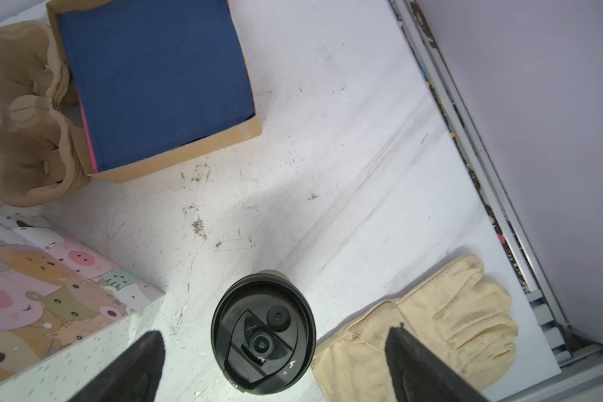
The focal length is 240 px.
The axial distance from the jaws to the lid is 6 centimeters.
